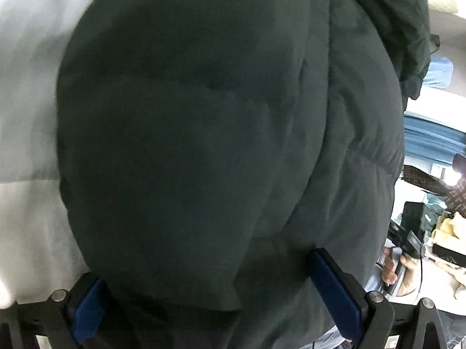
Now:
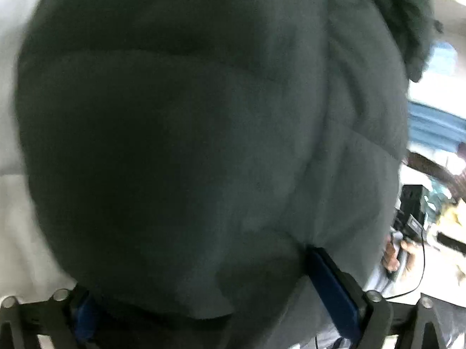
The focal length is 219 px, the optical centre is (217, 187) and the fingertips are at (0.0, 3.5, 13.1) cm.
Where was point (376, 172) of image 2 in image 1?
[372, 186]
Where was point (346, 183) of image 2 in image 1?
[345, 195]
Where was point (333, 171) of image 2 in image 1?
[334, 185]
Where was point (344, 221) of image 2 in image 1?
[344, 229]
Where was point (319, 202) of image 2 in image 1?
[321, 211]
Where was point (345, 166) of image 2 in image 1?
[345, 180]
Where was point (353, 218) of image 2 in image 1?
[352, 226]
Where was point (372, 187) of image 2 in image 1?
[369, 199]
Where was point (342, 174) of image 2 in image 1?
[342, 187]
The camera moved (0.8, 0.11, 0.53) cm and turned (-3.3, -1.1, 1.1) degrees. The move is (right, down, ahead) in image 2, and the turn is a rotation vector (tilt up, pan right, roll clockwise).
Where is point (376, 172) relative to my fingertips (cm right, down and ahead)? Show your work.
Same point in image 1: (372, 186)
Lens distortion: too large to triangulate
Depth by eye ≈ 12.8 cm
Right of the camera ≈ 11.6 cm
Down from the camera ≈ -1.1 cm
Offset = (right, down, depth) - fingertips = (11.6, -1.1, 12.8) - (0.0, 3.5, 13.1) = (11.6, -4.6, -0.3) cm
If I closed now, would that point be between the fingertips? no
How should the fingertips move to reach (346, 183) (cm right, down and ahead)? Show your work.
Same point in image 1: (345, 195)
Lens distortion: too large to triangulate
Depth by eye ≈ 11.8 cm
Right of the camera ≈ 8.0 cm
Down from the camera ≈ -0.3 cm
Offset = (right, down, depth) - fingertips = (8.0, -0.3, 11.8) - (0.0, 3.5, 13.1) = (8.0, -3.8, -1.3) cm
If I closed now, would that point be between the fingertips? no
